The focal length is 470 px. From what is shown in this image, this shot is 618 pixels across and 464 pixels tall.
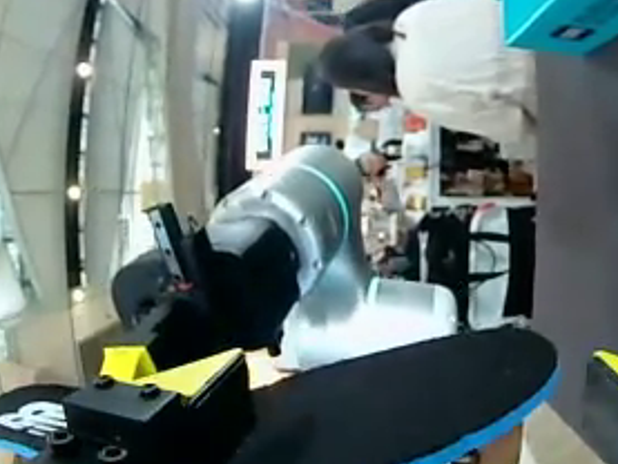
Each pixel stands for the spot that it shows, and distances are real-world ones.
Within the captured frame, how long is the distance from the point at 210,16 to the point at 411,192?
4.716 meters

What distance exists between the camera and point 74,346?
535.8cm

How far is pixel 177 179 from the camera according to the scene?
678.1 cm

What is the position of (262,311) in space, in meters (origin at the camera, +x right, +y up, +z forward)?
(-0.028, -0.046, 0.270)

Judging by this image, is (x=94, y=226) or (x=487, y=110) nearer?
(x=487, y=110)

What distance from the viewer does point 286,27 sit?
5903 millimetres

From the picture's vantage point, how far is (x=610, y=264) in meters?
0.579

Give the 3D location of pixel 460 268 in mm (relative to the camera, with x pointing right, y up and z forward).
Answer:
(466, -119, 1402)

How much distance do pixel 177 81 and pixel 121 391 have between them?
6.800 m

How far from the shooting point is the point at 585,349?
0.652 meters

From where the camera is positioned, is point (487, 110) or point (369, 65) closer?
point (487, 110)

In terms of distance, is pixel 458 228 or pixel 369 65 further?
pixel 458 228

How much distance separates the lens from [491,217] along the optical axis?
55.53 inches

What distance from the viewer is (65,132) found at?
17.682 ft

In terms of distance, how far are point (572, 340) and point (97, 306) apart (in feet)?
20.499

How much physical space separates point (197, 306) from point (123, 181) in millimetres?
6820

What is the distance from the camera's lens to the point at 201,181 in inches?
276.33

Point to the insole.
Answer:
(389,422)
